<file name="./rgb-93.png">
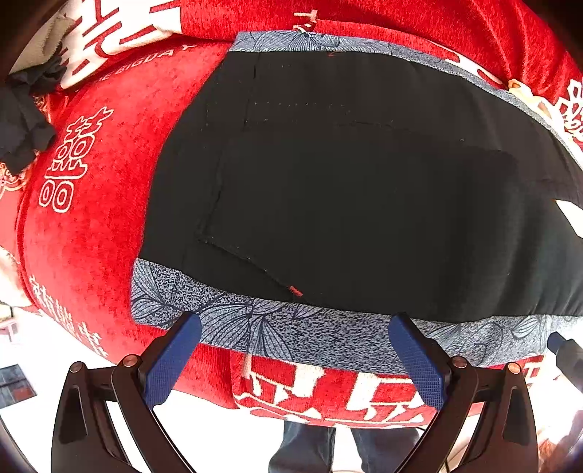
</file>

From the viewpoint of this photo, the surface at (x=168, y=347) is 3 inches away.
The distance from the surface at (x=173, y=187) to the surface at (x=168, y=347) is 7 inches.
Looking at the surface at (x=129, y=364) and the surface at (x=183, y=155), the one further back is the surface at (x=183, y=155).
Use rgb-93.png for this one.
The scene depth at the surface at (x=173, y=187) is 8 inches.
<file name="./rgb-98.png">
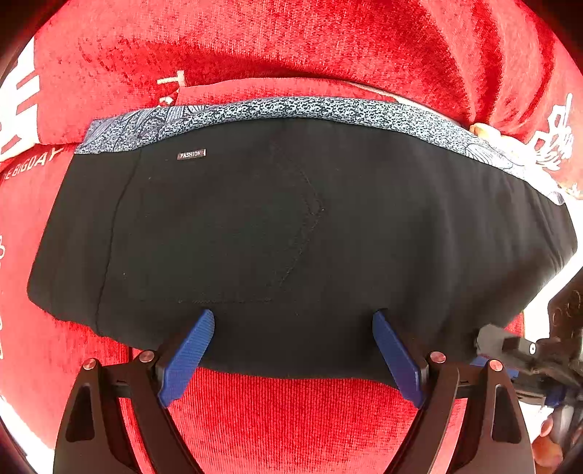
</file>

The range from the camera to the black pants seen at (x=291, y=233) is 5 inches.
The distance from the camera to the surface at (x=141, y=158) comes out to 6 inches.
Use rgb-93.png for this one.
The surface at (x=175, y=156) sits 8 inches from the camera.
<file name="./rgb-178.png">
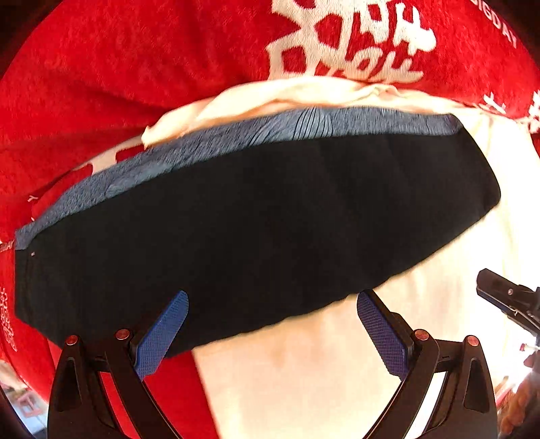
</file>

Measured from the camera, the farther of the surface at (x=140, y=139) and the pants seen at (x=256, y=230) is the surface at (x=140, y=139).
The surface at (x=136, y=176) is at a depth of 7 inches.
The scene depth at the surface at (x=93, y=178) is 8 inches.
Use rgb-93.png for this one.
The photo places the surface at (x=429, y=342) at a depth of 3 inches.
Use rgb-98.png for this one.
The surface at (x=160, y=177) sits 6 inches from the camera.
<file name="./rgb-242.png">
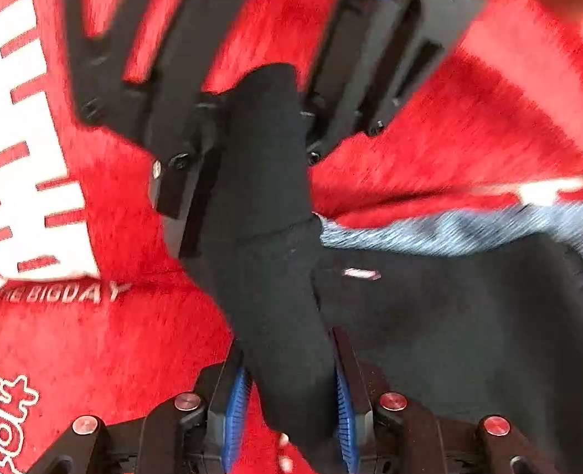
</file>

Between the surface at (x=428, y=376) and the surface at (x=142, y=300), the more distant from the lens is the surface at (x=142, y=300).
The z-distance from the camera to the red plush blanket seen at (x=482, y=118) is 9 inches.
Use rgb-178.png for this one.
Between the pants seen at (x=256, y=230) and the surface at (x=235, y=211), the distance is 1 inch.
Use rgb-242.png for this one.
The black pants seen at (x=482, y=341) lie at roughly 8 inches from the camera.
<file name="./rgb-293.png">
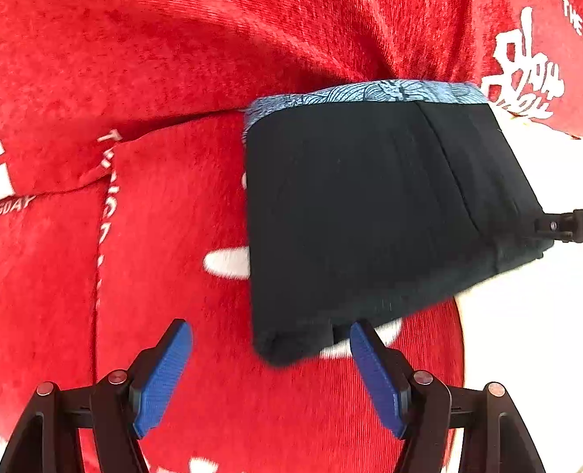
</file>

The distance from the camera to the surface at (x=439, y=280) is 6 inches.
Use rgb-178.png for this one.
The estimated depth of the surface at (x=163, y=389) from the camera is 6 inches.
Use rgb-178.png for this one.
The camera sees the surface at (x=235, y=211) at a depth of 7 inches.
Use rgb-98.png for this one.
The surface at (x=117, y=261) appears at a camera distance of 5 inches.
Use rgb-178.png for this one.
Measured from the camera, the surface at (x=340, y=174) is 7 inches away.
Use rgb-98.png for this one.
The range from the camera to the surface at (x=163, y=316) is 5 inches.
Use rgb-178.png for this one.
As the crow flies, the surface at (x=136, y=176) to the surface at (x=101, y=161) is 3 inches.
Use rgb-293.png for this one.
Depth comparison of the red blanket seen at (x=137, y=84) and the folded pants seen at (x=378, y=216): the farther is the red blanket.
